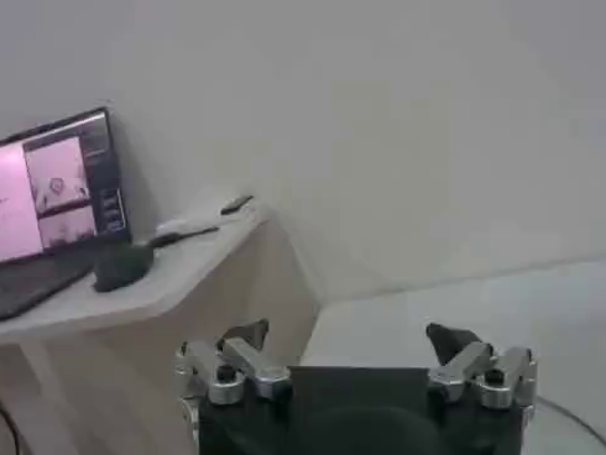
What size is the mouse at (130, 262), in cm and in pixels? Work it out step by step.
True size ~ 7.4 cm
Edges: (96, 274), (153, 255)
Apparent size = sqrt((153 - 96)**2 + (274 - 255)**2) = 60 px
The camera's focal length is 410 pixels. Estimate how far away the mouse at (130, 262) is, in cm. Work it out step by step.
Distance from the camera = focal length * true size / apparent size = 410 * 7.4 / 60 = 50.6 cm
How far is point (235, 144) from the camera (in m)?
0.732
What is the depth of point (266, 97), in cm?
69.5
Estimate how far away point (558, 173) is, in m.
0.634
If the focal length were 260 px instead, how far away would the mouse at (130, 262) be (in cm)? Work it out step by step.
Distance from the camera = focal length * true size / apparent size = 260 * 7.4 / 60 = 32.1 cm
